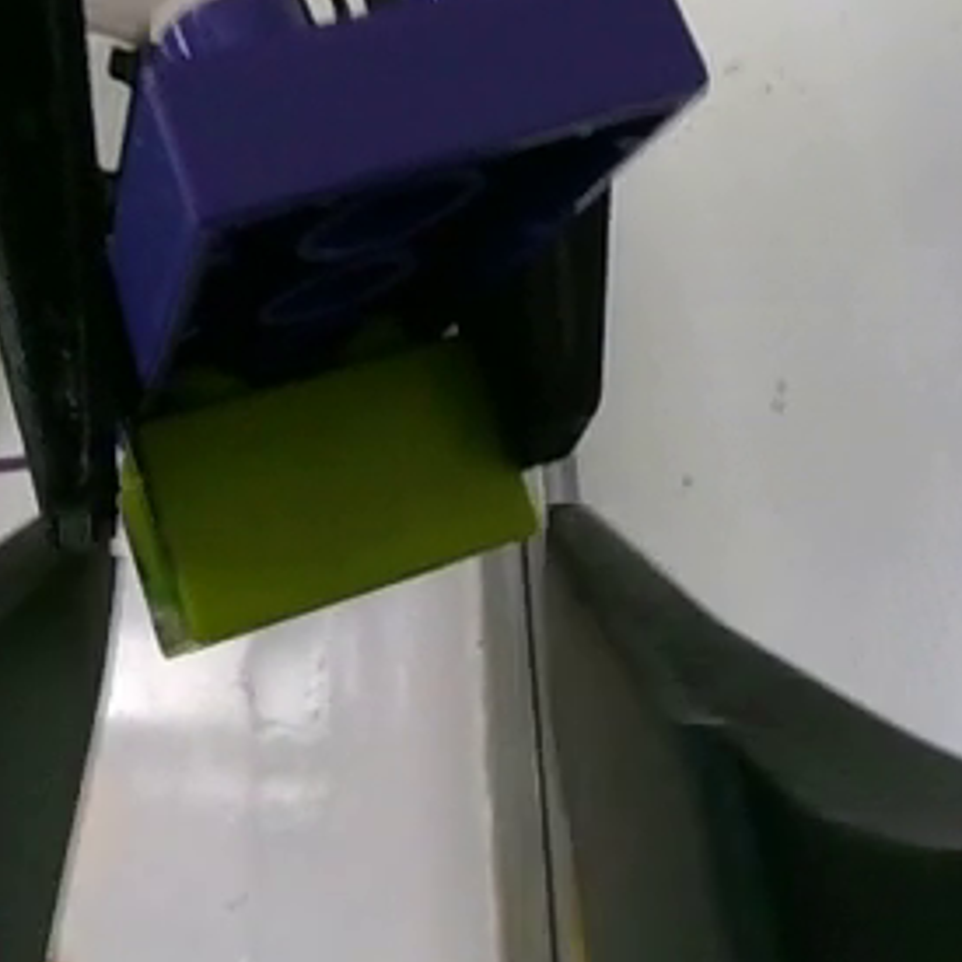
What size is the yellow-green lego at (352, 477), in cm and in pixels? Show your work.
Real size ≈ 3.3 cm
Edges: (131, 548), (498, 431)
Apparent size = √((498 − 131)² + (548 − 431)²) = 385 px
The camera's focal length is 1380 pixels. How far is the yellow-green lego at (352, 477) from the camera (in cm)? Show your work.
Depth = focal length × real size ÷ apparent size = 1380 × 3.3 ÷ 385 = 11.8 cm
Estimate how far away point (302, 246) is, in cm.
8.4
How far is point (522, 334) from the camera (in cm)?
11.4
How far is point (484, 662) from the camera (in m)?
0.465
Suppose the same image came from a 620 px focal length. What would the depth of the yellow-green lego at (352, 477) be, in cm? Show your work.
Depth = focal length × real size ÷ apparent size = 620 × 3.3 ÷ 385 = 5.3 cm
